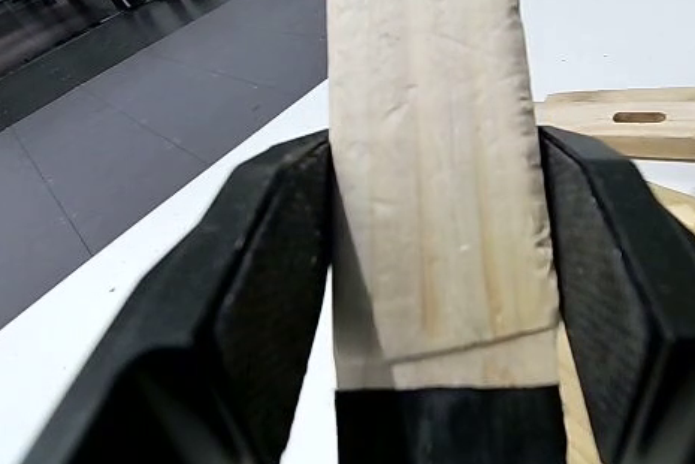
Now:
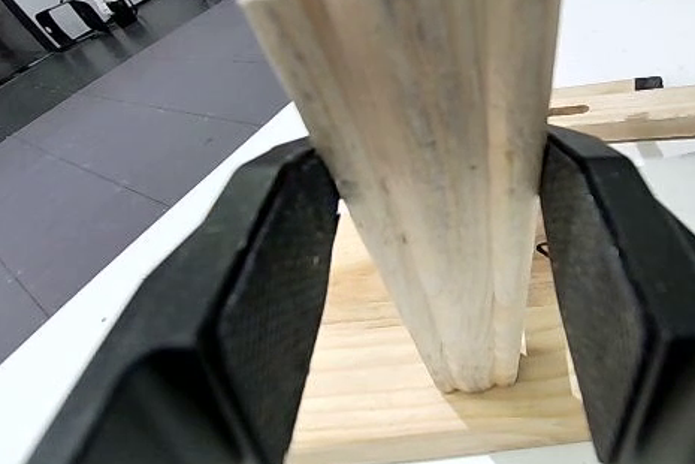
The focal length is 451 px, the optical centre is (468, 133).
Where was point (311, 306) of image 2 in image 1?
on the gripper
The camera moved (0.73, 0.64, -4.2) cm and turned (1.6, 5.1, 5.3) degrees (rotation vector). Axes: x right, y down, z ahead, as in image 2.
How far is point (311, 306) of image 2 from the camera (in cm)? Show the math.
In image 1: it moves with the camera, so can't triangulate
Depth by eye ~ 7.8 cm
